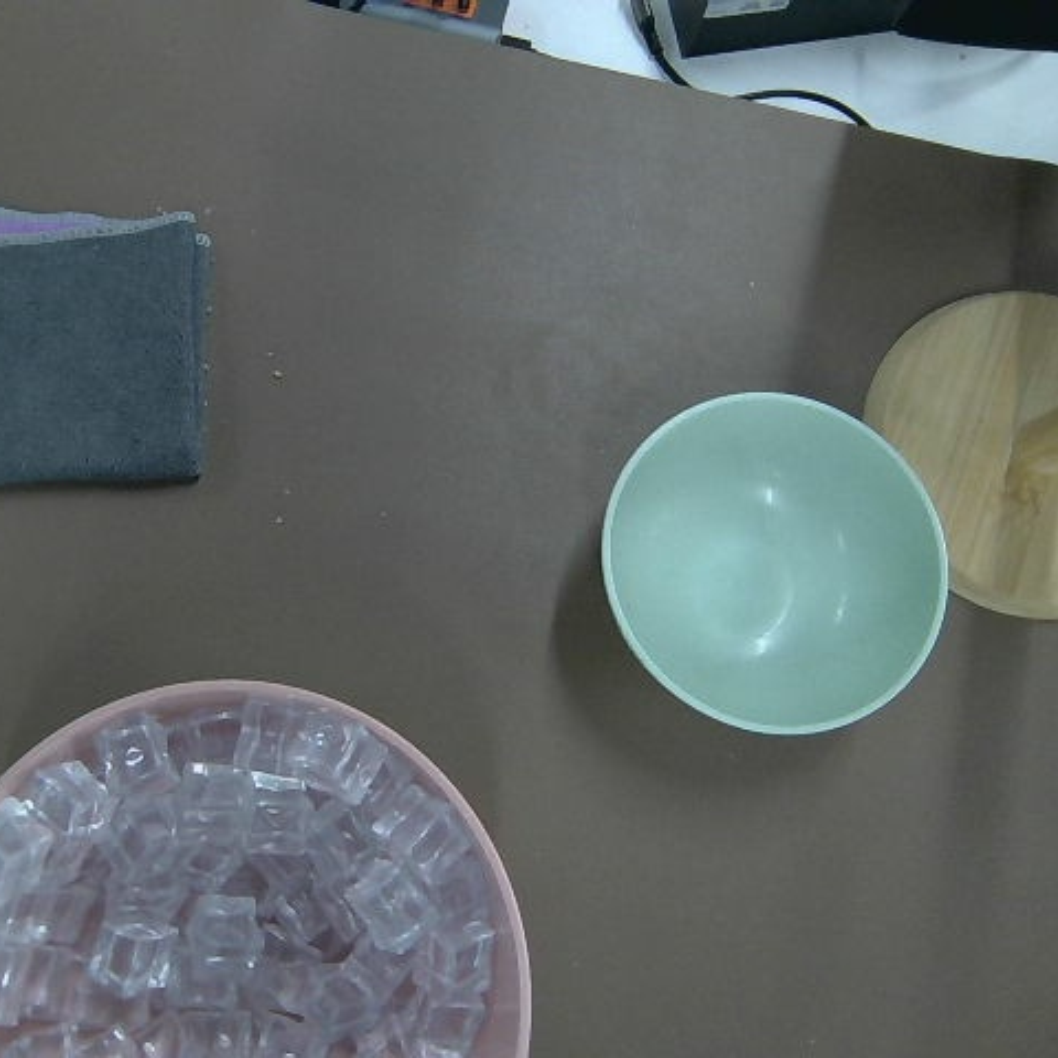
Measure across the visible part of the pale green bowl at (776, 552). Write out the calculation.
Actual size ≈ 13.4 cm
Edges: (774, 393), (774, 732)
Size in the image = 732 − 393 = 339 px
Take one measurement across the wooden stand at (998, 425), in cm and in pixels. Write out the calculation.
Actual size ≈ 14.6 cm
Edges: (998, 294), (998, 609)
Size in the image = 609 − 294 = 315 px
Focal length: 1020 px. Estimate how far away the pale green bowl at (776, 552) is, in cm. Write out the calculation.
Distance from the camera = focal length × actual size / size in the image = 1020 × 13.4 / 339 = 40.3 cm
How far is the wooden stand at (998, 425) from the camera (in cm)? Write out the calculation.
Distance from the camera = focal length × actual size / size in the image = 1020 × 14.6 / 315 = 47.3 cm
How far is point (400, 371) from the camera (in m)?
0.467
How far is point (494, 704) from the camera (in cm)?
43.7
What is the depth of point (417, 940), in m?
0.348
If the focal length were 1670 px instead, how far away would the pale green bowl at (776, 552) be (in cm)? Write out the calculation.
Distance from the camera = focal length × actual size / size in the image = 1670 × 13.4 / 339 = 66.0 cm
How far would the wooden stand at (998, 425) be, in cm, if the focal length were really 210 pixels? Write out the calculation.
Distance from the camera = focal length × actual size / size in the image = 210 × 14.6 / 315 = 9.7 cm
